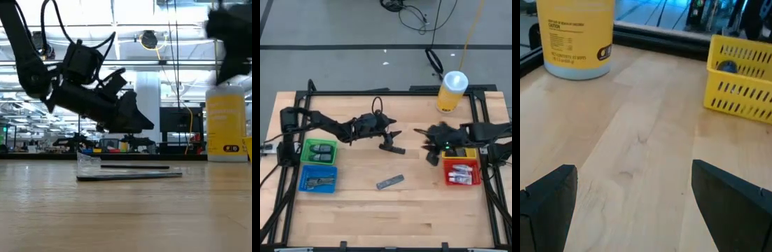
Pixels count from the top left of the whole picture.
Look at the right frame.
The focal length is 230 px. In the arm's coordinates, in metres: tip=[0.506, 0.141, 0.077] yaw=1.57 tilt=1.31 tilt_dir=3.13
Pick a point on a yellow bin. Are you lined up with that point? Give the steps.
Yellow bin: at (756, 83)
Spot straight below the gripper: (620, 248)
Gap right in the picture: about 0.150 m
Gap up in the picture: about 0.154 m
Picture right, in the arm's axes = (cos(yaw), sin(yaw)) = (cos(1.57), sin(1.57)) = (0.001, 1.000)
Picture up, in the arm's axes = (-sin(yaw), cos(yaw)) = (-1.000, 0.001)
Move = gap right * picture right + gap up * picture up = 0.150 * (0.001, 1.000) + 0.154 * (-1.000, 0.001) = (-0.154, 0.150) m
Target = tip + move = (0.506, 0.141) + (-0.154, 0.150) = (0.352, 0.291) m
Distance to move = sqrt((-0.154)^2 + 0.150^2) = 0.215 m
Lined up (within 0.02 m)? 0.215 >= 0.02, so no
